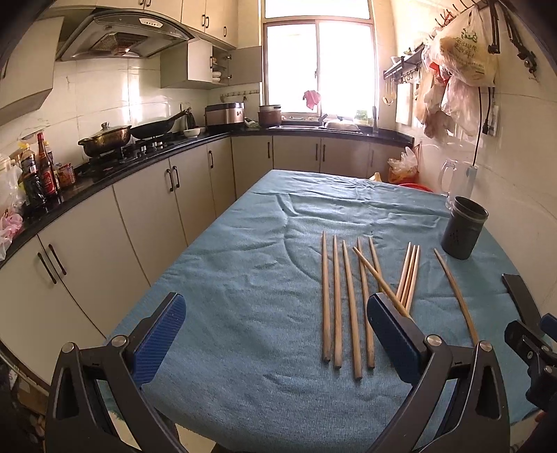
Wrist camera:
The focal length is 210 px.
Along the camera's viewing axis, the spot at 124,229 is 30.5 inches out.
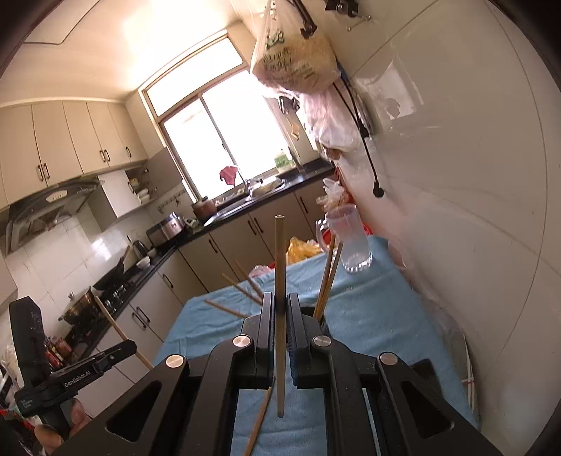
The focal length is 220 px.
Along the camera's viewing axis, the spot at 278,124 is 69.9 inches out.
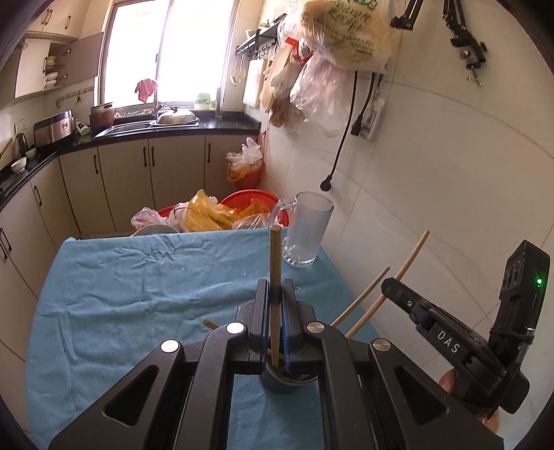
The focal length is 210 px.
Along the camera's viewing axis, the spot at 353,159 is 21.8 inches out.
